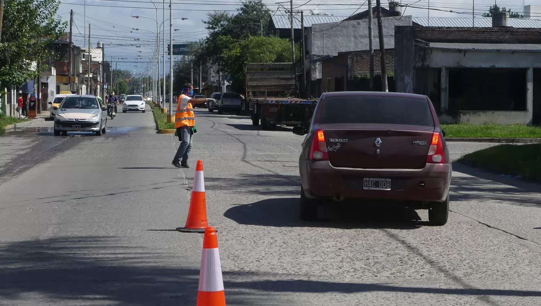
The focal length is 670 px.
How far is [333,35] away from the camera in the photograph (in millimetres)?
54750

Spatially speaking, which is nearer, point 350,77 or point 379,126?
point 379,126

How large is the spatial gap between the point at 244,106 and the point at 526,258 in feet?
156

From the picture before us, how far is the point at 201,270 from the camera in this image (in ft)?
12.6

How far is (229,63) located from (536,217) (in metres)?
52.7

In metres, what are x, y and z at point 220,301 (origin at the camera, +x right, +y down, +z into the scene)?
(-0.28, 0.83, 3.78)

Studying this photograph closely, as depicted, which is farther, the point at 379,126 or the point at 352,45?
the point at 352,45

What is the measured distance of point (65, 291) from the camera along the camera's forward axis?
509 centimetres

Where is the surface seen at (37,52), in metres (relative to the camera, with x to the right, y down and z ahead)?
(-11.68, -5.07, 33.62)

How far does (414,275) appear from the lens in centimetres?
570

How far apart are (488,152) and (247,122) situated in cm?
2175

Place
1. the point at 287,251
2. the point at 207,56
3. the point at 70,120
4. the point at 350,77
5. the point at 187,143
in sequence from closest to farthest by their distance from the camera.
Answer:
the point at 287,251 → the point at 187,143 → the point at 70,120 → the point at 350,77 → the point at 207,56

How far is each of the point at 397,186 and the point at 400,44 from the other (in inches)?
1170

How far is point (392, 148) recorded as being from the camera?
7578 millimetres

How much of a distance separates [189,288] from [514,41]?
3447 centimetres

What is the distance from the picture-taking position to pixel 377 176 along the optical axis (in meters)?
7.54

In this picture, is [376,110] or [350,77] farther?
[350,77]

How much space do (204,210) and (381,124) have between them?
2.31 meters

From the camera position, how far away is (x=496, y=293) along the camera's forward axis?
5176 mm

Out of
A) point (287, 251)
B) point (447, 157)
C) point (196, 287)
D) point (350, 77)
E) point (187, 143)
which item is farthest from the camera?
point (350, 77)

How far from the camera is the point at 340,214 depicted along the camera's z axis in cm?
879

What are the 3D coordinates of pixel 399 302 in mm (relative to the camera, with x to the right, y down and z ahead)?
(947, 1098, 4930)

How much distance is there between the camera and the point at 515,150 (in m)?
16.3
